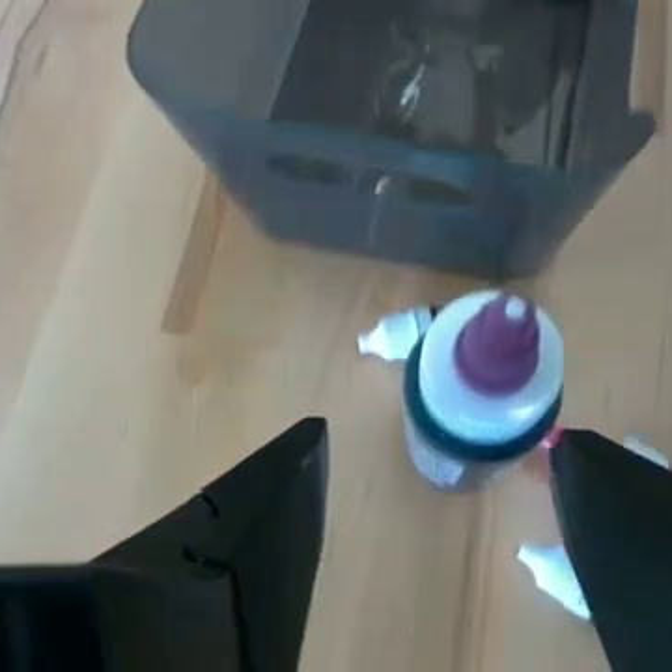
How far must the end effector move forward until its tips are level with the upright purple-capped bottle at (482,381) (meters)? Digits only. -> 0.015
